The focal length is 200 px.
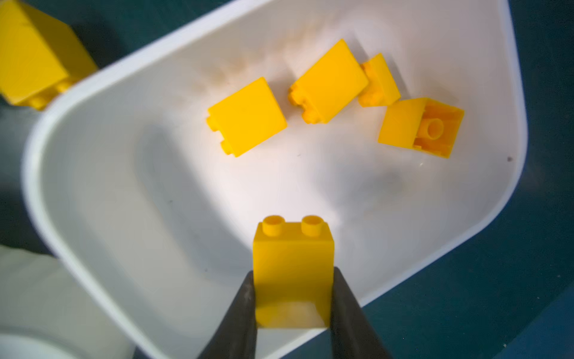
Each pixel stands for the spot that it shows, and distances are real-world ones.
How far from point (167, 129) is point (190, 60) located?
6.6cm

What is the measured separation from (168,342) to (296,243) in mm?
102

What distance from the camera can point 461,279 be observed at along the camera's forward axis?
8.68 inches

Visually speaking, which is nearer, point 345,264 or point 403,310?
point 345,264

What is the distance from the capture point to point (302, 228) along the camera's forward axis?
81 millimetres

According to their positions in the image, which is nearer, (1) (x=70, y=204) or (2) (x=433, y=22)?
(1) (x=70, y=204)

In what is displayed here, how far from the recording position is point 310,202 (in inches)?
6.76

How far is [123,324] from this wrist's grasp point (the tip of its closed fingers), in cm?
8.3

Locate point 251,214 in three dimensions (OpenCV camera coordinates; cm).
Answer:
(-3.0, 3.8, 16.6)

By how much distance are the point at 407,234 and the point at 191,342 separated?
0.15 metres

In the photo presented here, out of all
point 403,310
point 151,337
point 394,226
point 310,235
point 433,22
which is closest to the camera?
point 310,235

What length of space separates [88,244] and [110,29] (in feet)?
0.40

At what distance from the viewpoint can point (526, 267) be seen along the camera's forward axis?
0.23 m

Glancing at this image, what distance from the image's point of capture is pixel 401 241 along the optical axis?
14.1 centimetres

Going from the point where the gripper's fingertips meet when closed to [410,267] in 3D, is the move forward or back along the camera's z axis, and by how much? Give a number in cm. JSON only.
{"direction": "forward", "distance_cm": 3.0}

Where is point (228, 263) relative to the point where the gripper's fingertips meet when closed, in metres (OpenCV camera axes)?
(-0.050, 0.027, 0.076)

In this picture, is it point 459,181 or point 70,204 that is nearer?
point 70,204

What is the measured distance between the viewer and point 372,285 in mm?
126

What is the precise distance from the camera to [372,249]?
146 millimetres

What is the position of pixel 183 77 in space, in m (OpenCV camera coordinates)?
(-0.053, -0.041, 0.101)

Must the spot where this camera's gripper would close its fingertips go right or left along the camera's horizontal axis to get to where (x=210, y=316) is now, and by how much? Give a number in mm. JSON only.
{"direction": "left", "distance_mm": 53}

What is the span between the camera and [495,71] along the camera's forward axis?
114 mm

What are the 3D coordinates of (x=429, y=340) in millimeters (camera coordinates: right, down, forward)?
(161, 187, 230)

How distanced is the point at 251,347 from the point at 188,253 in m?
0.10

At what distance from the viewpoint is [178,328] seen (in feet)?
0.40

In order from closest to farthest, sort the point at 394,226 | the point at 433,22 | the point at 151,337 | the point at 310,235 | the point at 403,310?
the point at 310,235, the point at 151,337, the point at 433,22, the point at 394,226, the point at 403,310

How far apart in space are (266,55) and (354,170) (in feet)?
0.36
